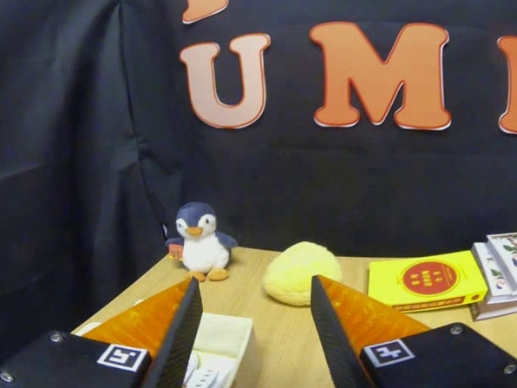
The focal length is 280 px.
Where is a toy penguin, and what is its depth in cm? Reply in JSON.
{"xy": [202, 242], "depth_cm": 65.9}
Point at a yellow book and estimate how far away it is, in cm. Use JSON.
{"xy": [426, 280], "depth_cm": 48.1}
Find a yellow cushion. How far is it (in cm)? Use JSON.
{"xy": [301, 272], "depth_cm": 53.4}
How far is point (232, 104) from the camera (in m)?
0.842
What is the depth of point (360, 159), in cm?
72.3
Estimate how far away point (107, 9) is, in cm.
85.4
